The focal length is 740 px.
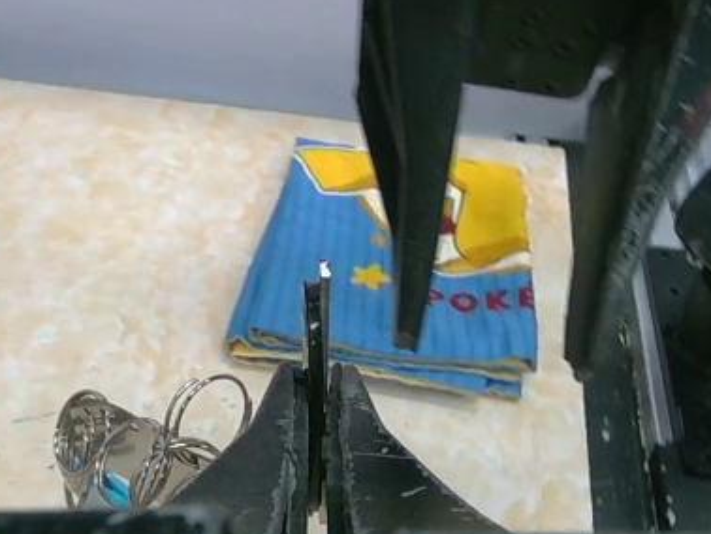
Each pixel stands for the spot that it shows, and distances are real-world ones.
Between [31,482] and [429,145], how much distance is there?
352 millimetres

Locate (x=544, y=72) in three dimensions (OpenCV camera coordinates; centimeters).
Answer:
(4.5, -4.7, 18.1)

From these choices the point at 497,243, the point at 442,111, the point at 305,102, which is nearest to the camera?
the point at 442,111

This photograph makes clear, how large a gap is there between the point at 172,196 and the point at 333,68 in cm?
23.9

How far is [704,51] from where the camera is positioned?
13.4 cm

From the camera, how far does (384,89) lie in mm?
157

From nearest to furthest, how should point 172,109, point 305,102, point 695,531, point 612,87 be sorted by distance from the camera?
point 695,531
point 612,87
point 172,109
point 305,102

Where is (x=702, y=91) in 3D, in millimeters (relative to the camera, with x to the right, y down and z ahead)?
(63, -32, 136)

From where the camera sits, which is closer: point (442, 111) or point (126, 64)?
point (442, 111)

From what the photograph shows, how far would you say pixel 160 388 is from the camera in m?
0.45

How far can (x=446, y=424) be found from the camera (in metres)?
0.45

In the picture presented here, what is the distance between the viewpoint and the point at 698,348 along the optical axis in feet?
1.54

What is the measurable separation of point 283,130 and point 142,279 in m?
0.22

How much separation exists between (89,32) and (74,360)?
429 mm

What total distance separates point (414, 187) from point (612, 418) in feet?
1.25

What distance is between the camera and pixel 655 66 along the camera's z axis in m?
0.14

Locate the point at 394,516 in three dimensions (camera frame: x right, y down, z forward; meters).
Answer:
(0.004, 0.025, 0.074)

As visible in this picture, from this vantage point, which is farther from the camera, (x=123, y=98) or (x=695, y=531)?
(x=123, y=98)

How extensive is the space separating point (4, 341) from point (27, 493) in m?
0.12

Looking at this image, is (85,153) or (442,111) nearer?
(442,111)

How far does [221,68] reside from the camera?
758mm

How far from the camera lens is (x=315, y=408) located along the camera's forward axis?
120mm

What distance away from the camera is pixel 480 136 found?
75.5 cm
